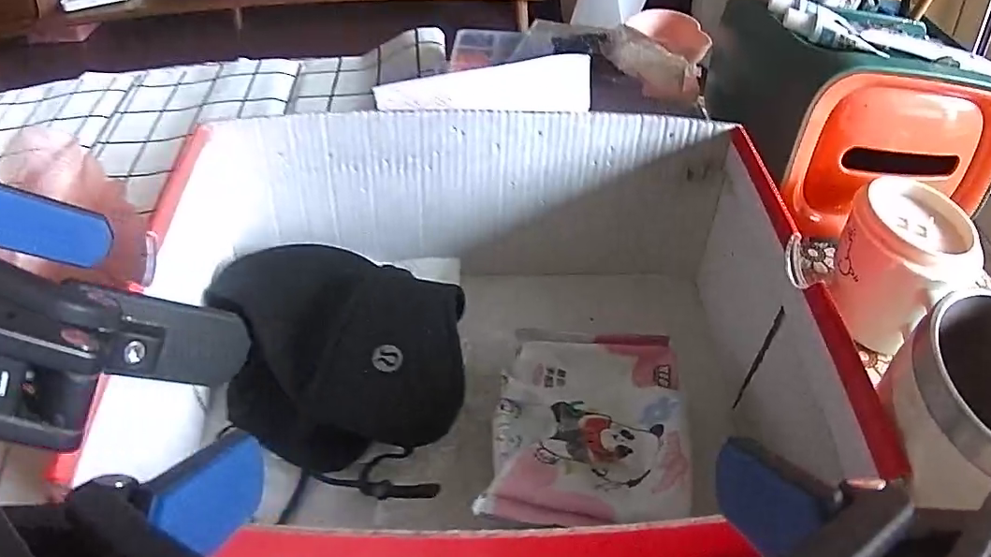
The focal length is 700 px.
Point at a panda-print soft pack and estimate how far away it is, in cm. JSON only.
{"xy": [593, 427], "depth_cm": 27.9}
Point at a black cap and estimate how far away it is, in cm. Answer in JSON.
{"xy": [350, 352], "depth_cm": 29.8}
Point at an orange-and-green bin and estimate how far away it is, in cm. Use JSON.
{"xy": [883, 146], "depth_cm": 36.1}
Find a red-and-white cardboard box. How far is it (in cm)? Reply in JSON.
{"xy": [453, 193], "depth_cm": 35.1}
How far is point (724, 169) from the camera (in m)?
0.338
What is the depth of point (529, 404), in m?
0.297
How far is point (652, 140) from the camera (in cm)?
33.4
